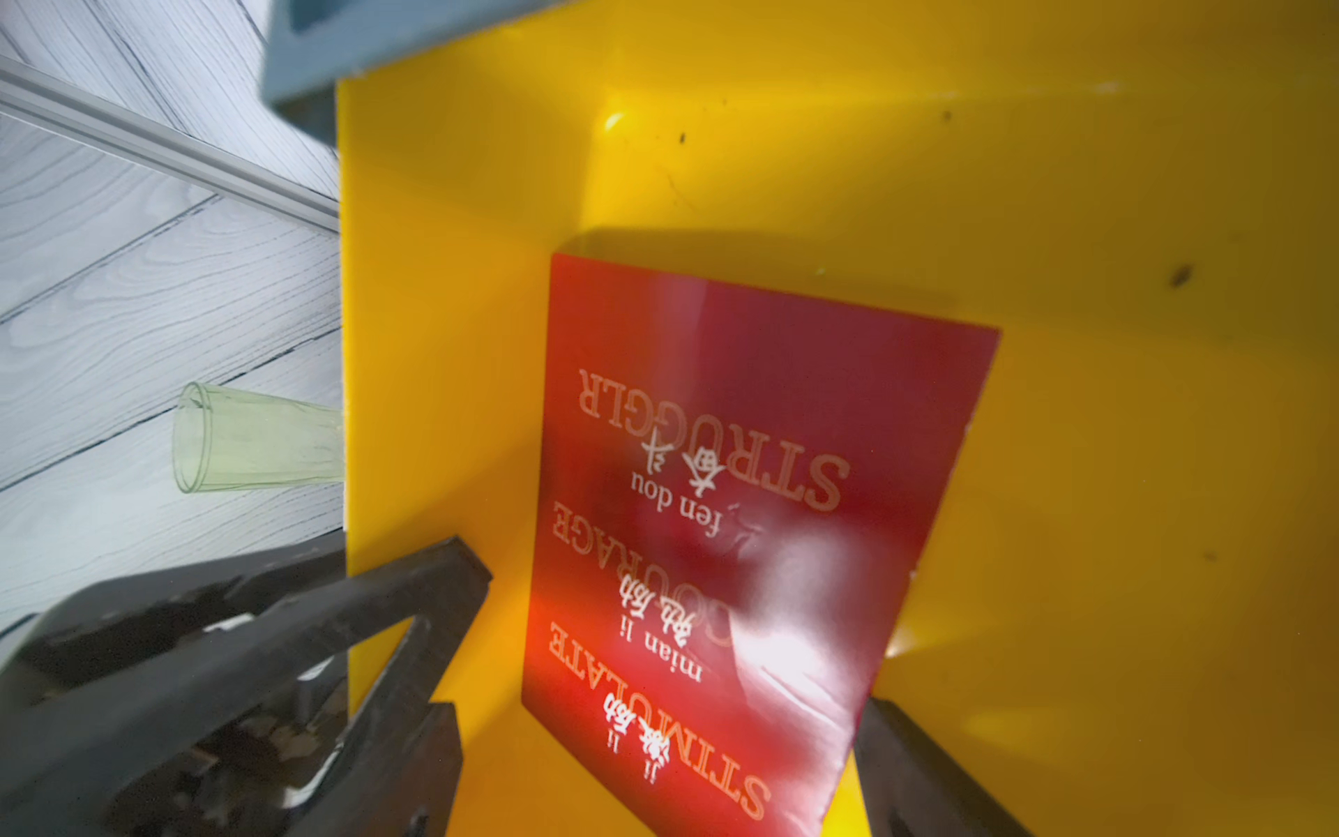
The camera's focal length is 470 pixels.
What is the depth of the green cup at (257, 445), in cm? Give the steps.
Actual size ~ 7.2 cm
Opposite edges: (256, 393), (259, 486)
Size in pixels = sqrt((259 - 256)**2 + (486 - 393)**2) = 93 px
Distance from the camera = focal length * actual size / size in pixels = 470 * 7.2 / 93 = 36.4 cm
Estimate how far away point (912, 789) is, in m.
0.073
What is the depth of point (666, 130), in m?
0.101
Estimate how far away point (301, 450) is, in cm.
40.6
